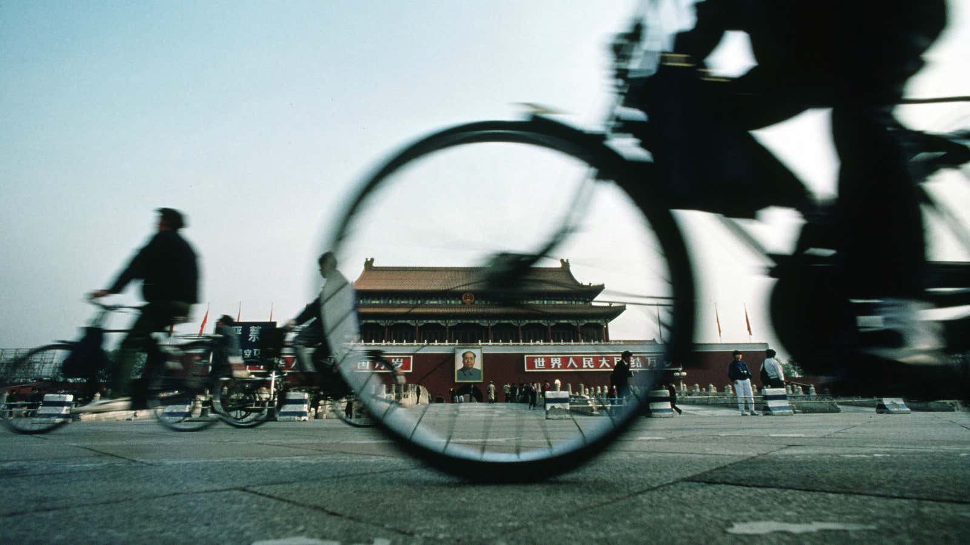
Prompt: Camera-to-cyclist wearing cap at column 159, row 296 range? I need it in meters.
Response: 4.03 meters

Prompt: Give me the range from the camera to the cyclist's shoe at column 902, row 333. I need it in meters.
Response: 1.69 meters

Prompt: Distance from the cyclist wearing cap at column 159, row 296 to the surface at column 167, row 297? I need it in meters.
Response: 0.05 meters

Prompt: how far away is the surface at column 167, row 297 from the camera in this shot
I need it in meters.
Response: 4.04 meters

